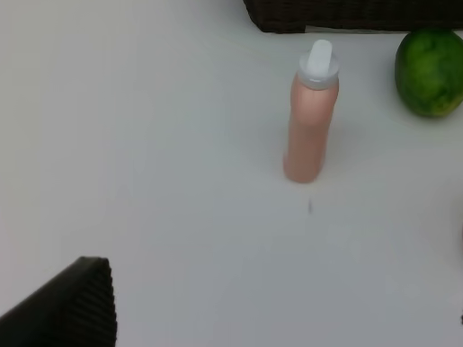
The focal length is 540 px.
To hide the green fruit at x=432, y=71, which half of the photo should you cover, the right or left?
=> right
Suppose someone at the camera is told the green fruit at x=432, y=71 is rightward of the pink bottle at x=308, y=117. Were they told the truth?
=> yes
